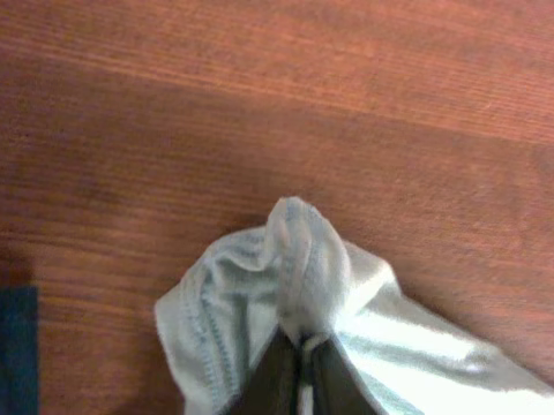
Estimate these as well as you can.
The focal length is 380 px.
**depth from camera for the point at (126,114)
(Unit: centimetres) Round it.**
Maybe 16 centimetres.

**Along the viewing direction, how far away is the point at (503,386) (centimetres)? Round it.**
About 16 centimetres.

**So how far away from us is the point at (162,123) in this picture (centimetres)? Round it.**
It's 16 centimetres away.

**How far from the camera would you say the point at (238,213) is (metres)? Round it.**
About 0.16 metres from the camera.

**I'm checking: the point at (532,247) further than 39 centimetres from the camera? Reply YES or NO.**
NO

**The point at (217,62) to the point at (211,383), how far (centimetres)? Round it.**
That's roughly 13 centimetres.

